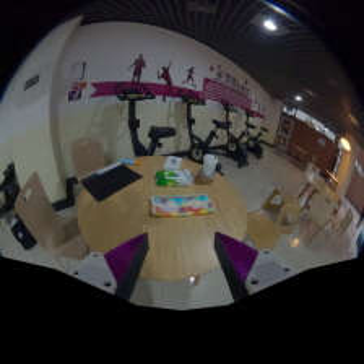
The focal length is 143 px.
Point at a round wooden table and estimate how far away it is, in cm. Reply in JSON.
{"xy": [130, 228], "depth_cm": 50.9}
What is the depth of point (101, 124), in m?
1.76
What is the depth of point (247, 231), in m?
1.00
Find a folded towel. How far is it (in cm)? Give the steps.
Pixel: (181, 205)
Edge pixels: (152, 206), (212, 204)
Span in pixels = sqrt((212 - 152)^2 + (206 - 204)^2) = 60 px
True span ≈ 28.4 cm
Distance from the camera = focal length * true span / span in pixels = 143 * 28.4 / 60 = 67.7 cm
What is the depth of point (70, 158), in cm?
165.3
